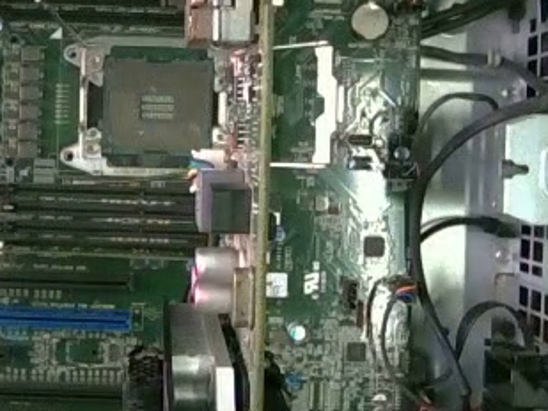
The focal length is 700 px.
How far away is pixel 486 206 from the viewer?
1.365 feet

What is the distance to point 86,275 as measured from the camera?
370mm

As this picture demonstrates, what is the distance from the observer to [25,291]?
36.6cm

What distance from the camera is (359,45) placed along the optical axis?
1.265 feet

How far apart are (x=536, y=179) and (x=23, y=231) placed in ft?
0.824

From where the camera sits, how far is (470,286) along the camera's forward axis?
1.376ft

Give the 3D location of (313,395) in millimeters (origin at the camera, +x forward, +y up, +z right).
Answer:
(393, -104, 20)

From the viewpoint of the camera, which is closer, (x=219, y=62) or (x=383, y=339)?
(x=219, y=62)

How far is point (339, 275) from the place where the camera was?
0.392 meters

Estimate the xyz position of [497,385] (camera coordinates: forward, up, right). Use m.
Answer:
(0.350, -0.084, 0.103)

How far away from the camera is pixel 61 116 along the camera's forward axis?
36.4 centimetres

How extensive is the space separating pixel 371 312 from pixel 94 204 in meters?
0.162

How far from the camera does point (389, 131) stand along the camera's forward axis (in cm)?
39.1

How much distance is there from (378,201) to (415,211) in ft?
0.066

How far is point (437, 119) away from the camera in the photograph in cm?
40.1

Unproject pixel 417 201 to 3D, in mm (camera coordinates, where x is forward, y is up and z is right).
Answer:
(388, 3, 75)

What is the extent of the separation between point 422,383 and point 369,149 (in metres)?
0.132

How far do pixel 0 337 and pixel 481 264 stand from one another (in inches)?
10.71

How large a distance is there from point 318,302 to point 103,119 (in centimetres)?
15.3

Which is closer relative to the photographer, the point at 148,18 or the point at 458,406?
the point at 148,18
